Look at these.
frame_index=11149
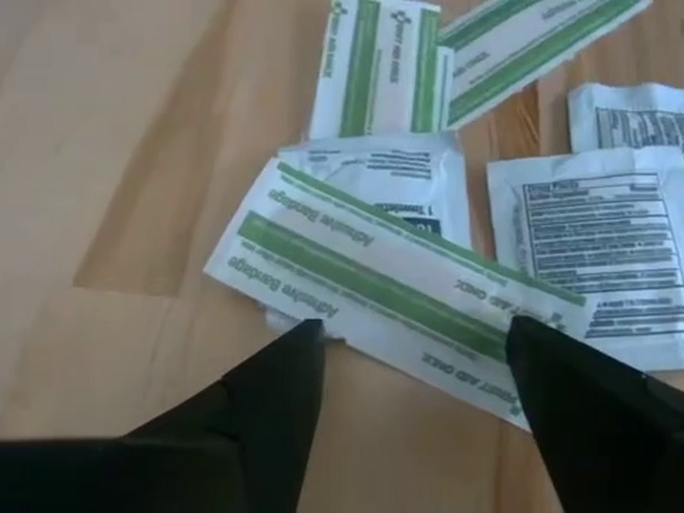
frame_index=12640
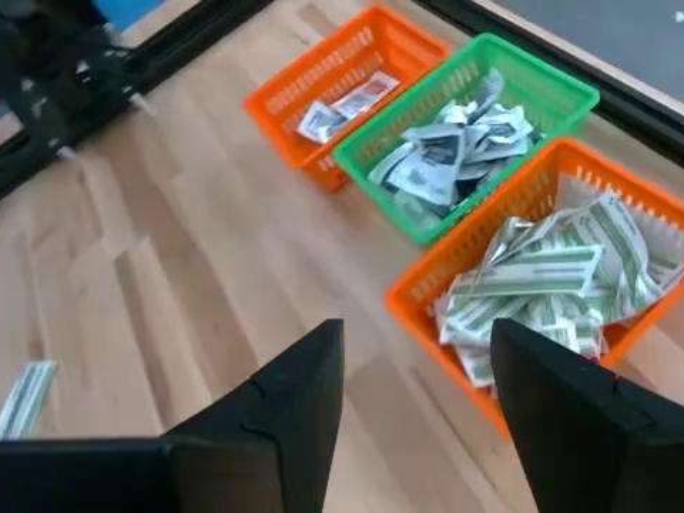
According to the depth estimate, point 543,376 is 7.6 centimeters from the camera.
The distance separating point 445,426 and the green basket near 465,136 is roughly 18.3 centimeters.
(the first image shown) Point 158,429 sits 6.0 centimeters from the camera.
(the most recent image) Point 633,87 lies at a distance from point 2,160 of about 67.5 centimeters.
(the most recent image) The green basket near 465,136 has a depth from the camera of 29.1 centimeters.
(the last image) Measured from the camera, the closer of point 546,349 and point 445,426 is point 546,349.
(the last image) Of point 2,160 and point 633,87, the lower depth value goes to point 633,87.
